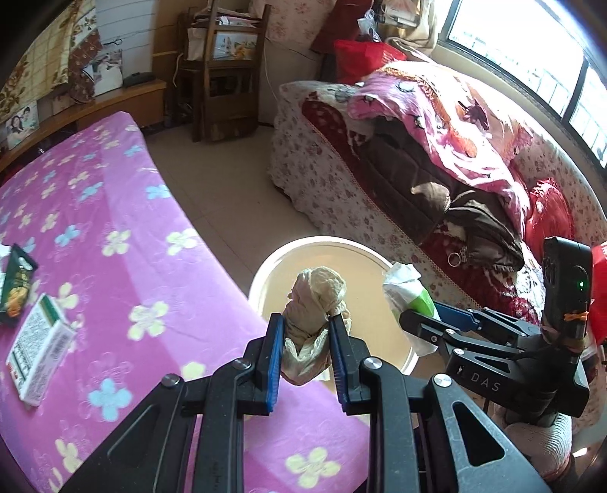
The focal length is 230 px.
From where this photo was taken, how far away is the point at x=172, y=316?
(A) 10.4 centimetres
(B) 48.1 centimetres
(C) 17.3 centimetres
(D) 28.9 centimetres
(C) 17.3 centimetres
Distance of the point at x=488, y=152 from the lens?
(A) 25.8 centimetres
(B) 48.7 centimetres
(B) 48.7 centimetres
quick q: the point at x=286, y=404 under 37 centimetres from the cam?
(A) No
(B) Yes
(B) Yes
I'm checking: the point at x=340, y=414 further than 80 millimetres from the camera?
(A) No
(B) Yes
(B) Yes
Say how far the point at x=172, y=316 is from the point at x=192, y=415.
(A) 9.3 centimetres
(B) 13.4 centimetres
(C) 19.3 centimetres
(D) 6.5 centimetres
(B) 13.4 centimetres
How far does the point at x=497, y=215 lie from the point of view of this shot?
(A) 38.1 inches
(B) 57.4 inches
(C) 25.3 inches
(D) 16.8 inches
(D) 16.8 inches
